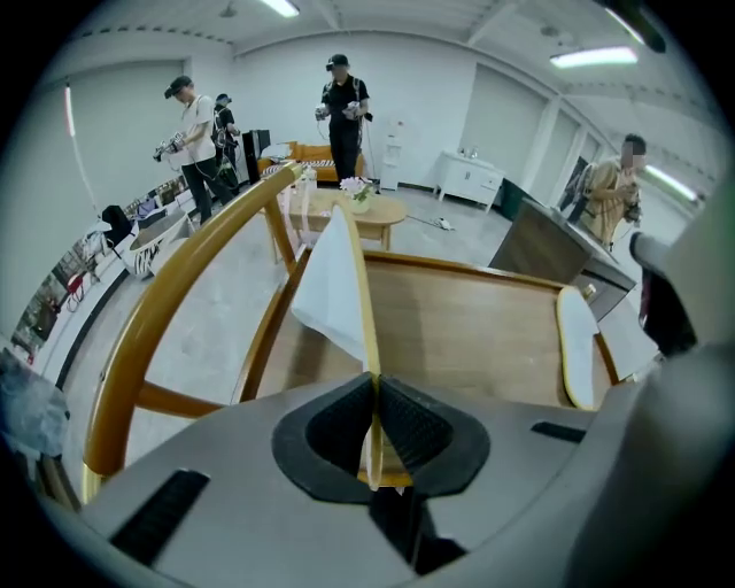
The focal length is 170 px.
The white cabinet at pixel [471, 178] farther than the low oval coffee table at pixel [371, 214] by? 134 centimeters
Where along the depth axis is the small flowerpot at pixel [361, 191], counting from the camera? 82 centimeters
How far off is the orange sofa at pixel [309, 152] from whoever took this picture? 240 centimeters
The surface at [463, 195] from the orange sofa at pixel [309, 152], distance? 272 centimeters
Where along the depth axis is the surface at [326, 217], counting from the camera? 87 centimeters
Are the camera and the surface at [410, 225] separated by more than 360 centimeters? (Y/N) N
